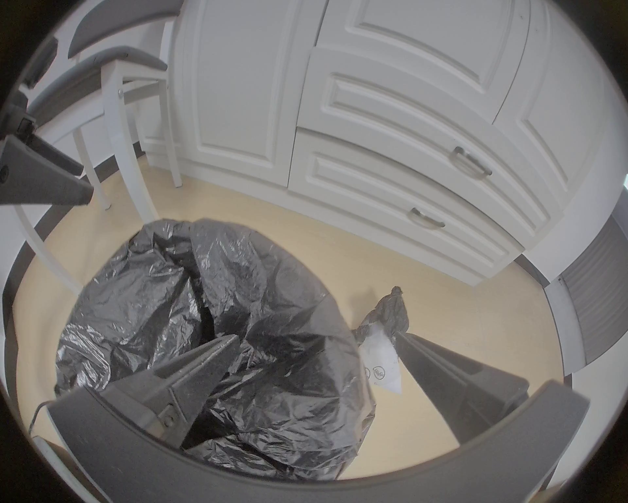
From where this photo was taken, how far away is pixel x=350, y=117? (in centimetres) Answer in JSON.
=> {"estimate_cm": 29.5}
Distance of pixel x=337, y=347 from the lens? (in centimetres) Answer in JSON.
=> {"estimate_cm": 9.7}
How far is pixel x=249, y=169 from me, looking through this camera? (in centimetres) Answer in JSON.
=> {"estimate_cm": 47.2}
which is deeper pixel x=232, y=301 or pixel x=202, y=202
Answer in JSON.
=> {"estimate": "pixel x=202, y=202"}
